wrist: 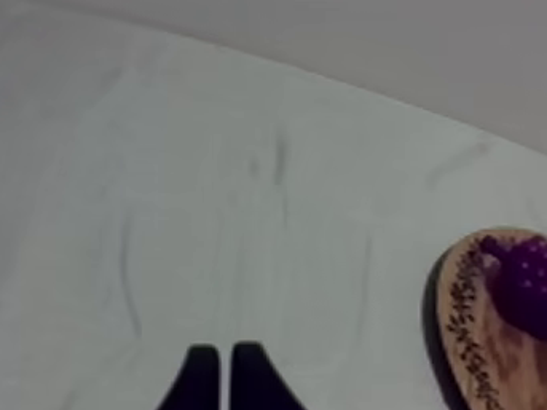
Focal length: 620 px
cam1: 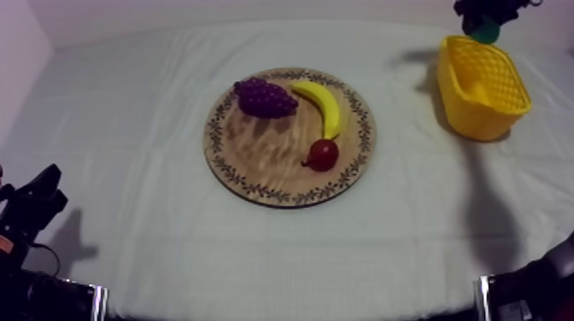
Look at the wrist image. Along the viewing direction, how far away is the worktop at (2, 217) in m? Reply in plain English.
About 0.374 m.
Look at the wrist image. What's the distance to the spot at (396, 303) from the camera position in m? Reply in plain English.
Looks like 0.427 m.
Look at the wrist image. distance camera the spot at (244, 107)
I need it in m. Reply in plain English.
Looks like 0.573 m.
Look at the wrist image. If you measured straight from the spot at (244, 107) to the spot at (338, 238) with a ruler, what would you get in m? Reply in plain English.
Roughly 0.175 m.
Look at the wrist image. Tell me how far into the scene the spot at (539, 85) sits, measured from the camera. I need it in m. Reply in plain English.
0.691 m from the camera.
